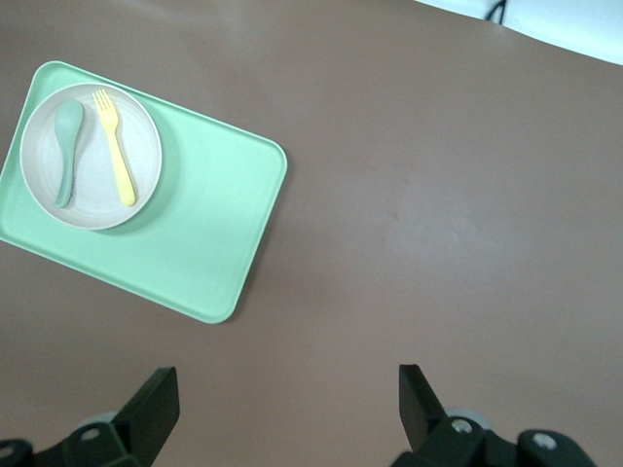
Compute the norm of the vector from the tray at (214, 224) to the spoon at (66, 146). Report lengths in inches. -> 8.9 inches
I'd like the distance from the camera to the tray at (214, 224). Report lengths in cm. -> 52.1 centimeters
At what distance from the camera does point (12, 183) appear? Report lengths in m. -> 0.531 meters
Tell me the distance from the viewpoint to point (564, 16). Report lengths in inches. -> 19.5 inches
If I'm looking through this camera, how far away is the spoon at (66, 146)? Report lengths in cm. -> 50.9 centimeters
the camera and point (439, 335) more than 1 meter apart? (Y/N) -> N
